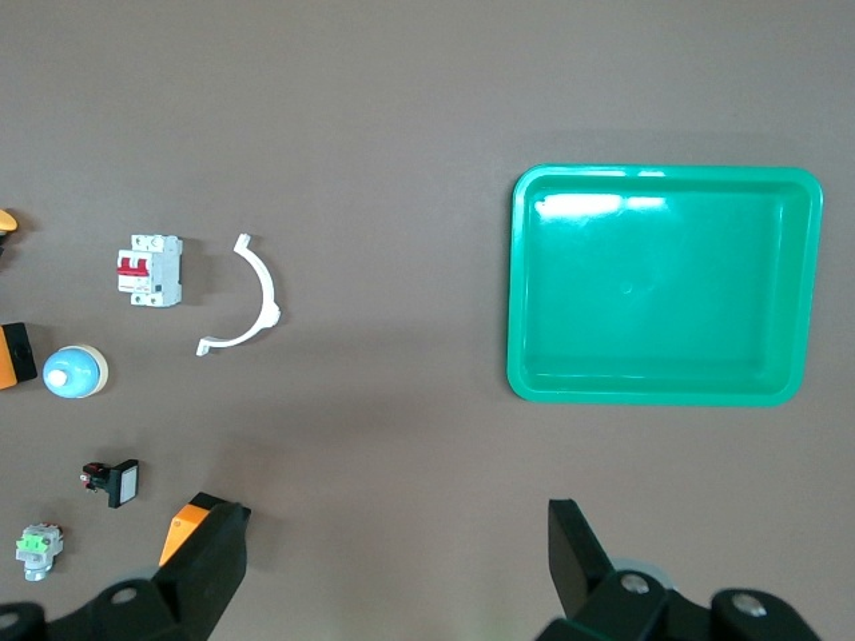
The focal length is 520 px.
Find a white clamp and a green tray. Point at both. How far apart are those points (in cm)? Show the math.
White clamp: at (269, 317), depth ≈ 59.3 cm
Green tray: at (663, 279), depth ≈ 59.1 cm
Difference across the image ≈ 45.5 cm
Depth difference = 59.3 − 59.1 = 0.2 cm
Distance = √(difference across the image² + depth difference²) = √(45.5² + 0.2²) = 45.5 cm
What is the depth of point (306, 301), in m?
0.61
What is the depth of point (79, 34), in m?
0.57
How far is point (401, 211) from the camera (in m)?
0.59
